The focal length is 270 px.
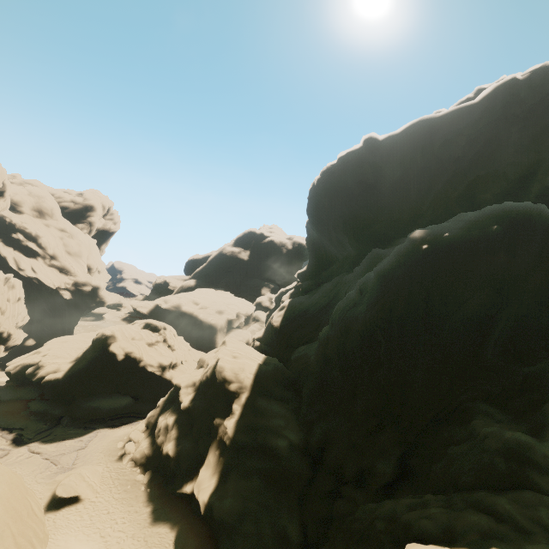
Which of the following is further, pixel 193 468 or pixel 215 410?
pixel 215 410

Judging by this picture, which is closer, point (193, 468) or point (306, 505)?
point (306, 505)

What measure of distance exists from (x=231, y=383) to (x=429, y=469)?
62.8 ft

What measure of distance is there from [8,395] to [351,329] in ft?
155

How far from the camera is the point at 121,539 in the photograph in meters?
20.8

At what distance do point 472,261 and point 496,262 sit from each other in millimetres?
1822

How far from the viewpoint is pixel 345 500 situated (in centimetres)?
1880

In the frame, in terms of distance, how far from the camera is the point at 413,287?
66.6 feet

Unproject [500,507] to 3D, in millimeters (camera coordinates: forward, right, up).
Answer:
(10781, 8878, -9147)

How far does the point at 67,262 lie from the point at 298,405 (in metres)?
70.3

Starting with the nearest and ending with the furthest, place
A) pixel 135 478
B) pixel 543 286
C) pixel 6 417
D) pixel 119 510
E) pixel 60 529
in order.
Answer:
pixel 543 286
pixel 60 529
pixel 119 510
pixel 135 478
pixel 6 417

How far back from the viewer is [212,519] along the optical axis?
20047 millimetres

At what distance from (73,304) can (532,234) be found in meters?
84.3

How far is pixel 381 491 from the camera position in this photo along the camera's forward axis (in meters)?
18.8

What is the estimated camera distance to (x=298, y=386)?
1283 inches

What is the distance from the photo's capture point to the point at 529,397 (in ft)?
58.6

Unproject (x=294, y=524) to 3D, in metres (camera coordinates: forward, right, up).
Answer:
(19.84, 1.46, -18.08)

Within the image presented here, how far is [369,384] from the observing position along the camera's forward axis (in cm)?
2194

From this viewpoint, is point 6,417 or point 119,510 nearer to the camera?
point 119,510

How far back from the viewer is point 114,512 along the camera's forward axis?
23.0 metres

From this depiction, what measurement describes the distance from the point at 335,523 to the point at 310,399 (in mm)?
10912

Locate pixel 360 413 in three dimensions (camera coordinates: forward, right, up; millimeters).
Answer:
(22312, 7008, -11261)

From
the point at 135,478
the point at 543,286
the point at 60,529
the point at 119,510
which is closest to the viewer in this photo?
the point at 543,286
